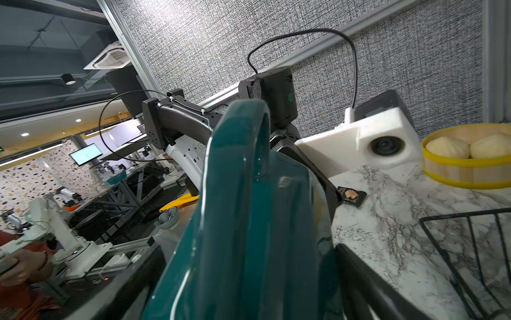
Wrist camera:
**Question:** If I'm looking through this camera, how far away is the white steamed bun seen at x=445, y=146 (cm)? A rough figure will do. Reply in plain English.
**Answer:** Close to 43 centimetres.

